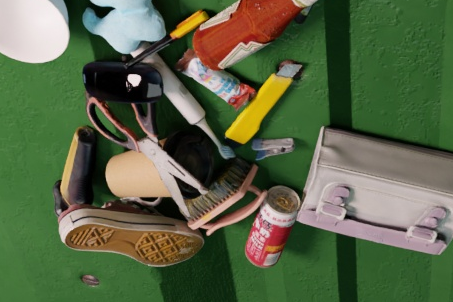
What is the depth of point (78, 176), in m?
1.287
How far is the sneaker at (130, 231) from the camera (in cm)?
133.6
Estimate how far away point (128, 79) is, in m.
1.139
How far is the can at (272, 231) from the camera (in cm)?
129.9
